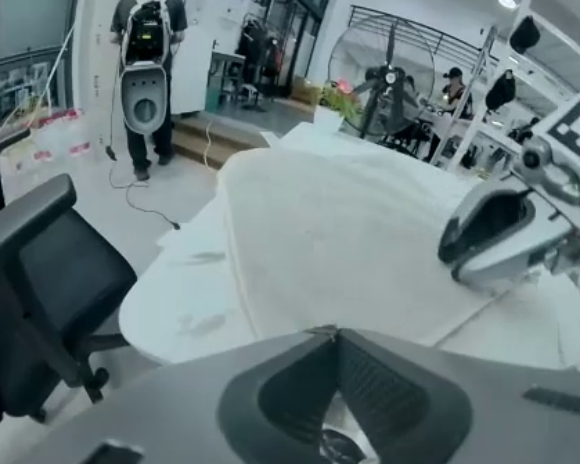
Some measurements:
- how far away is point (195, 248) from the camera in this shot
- 0.15m
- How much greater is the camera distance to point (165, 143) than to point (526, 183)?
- 1.66m
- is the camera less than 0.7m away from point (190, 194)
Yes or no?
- no
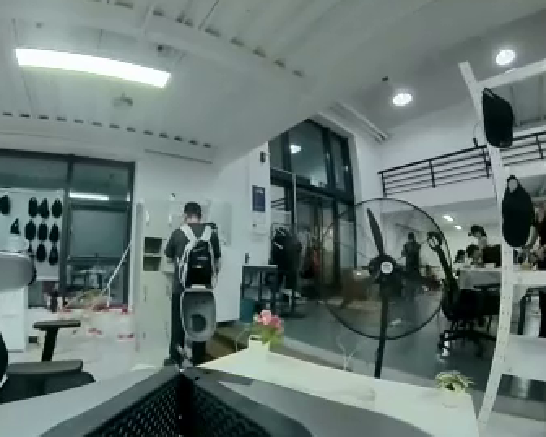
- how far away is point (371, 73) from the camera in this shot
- 2.09m
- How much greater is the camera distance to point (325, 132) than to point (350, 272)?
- 5.40m
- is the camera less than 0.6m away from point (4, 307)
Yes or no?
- no
